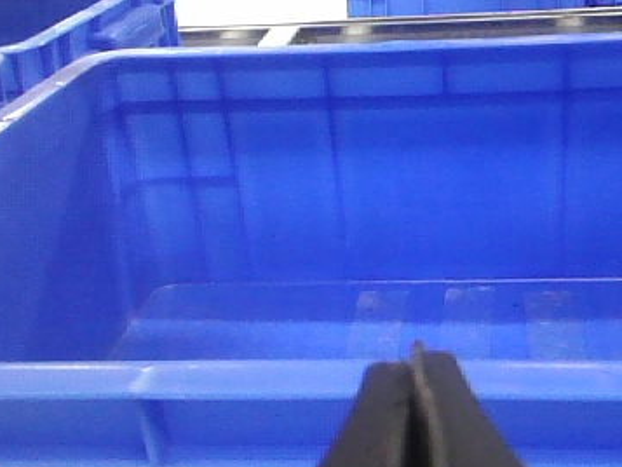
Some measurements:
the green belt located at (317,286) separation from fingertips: green belt not found
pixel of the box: (419,384)
